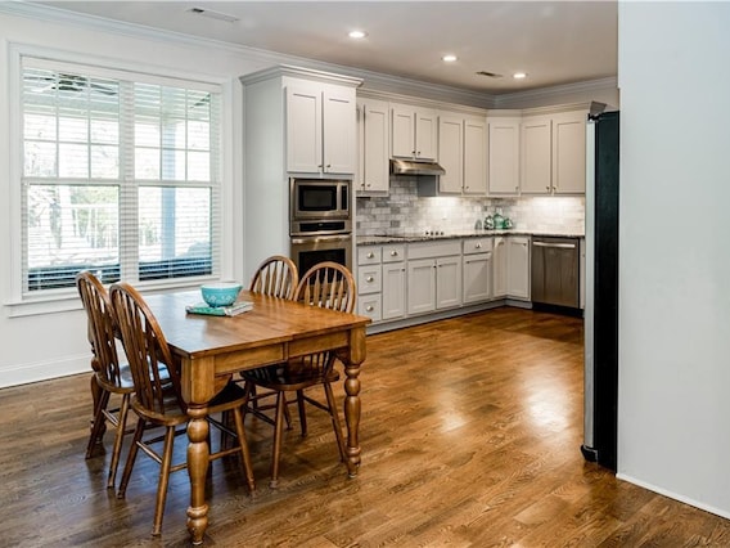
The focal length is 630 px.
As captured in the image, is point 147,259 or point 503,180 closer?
point 147,259

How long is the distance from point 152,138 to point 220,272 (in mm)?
1262

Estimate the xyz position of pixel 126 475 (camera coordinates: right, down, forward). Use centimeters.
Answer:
(-104, 88, 276)

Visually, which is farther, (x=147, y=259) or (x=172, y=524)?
(x=147, y=259)

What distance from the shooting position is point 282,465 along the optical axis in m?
3.09

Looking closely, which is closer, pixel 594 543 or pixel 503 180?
pixel 594 543

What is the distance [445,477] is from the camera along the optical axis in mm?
2949

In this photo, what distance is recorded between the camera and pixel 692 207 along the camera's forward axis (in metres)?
2.59

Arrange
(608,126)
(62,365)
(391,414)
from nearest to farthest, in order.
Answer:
1. (608,126)
2. (391,414)
3. (62,365)

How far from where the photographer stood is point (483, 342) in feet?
18.9

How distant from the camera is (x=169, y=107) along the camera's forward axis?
516cm

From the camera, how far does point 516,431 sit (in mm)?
3526

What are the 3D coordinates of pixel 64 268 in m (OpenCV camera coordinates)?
(-2.24, -0.04, 4.72)

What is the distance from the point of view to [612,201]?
2889mm

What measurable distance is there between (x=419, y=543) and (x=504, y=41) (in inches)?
171

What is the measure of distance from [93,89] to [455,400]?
349 centimetres

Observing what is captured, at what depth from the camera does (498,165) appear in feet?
24.8

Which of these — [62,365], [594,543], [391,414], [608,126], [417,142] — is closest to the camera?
[594,543]

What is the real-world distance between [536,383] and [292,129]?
110 inches

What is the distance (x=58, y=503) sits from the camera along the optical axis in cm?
269

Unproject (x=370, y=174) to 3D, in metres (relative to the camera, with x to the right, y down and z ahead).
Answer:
(0.06, -0.99, 6.30)

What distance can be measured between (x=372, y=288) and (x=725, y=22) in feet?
13.1

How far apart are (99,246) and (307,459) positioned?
2.70 m
